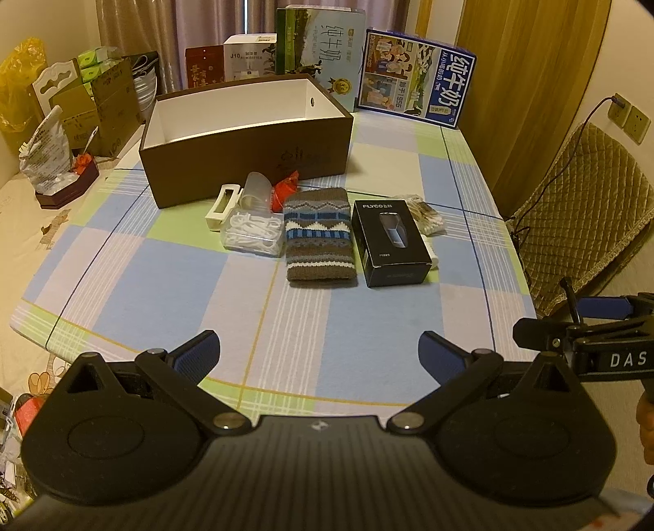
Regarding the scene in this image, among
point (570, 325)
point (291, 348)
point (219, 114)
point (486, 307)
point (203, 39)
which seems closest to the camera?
point (570, 325)

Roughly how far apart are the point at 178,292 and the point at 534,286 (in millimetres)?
994

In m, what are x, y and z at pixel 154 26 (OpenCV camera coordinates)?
(-0.932, -1.311, 1.138)

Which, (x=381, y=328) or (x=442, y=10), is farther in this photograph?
(x=442, y=10)

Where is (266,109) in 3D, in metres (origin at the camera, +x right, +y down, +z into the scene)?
(-0.122, -0.341, 0.626)

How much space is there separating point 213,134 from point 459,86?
0.619 meters

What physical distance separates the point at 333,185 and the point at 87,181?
1004 millimetres

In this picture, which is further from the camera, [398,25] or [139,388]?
[398,25]

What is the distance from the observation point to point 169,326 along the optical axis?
0.327m

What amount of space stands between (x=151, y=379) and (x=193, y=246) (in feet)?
1.200

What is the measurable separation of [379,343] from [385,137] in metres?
0.501

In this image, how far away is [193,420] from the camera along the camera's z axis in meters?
0.061

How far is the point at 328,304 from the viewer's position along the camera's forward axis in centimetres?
36.7

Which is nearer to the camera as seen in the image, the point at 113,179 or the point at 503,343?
the point at 503,343

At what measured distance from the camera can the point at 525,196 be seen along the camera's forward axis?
3.215 ft

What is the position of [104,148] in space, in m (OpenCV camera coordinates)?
(-0.944, -0.484, 1.027)

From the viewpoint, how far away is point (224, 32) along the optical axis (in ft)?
4.094

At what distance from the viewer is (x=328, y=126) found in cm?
45.2

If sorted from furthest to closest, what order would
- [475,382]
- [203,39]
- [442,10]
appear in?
[203,39]
[442,10]
[475,382]

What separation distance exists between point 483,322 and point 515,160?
81.8 centimetres

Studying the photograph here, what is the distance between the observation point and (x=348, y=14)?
51.2 centimetres

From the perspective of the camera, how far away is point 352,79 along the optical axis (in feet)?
2.124

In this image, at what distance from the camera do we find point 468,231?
475 mm
